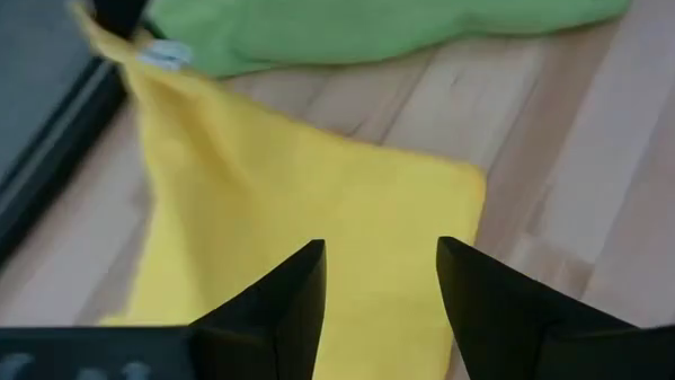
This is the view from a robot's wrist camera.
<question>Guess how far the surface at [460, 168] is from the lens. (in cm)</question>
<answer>24.4 centimetres, roughly.</answer>
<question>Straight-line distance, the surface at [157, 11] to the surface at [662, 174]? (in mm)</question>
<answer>~420 millimetres</answer>
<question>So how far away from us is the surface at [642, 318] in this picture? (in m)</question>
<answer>I'd estimate 0.201 metres.</answer>
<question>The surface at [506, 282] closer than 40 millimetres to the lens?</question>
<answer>No</answer>
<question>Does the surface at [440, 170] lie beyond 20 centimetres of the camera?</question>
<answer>Yes</answer>
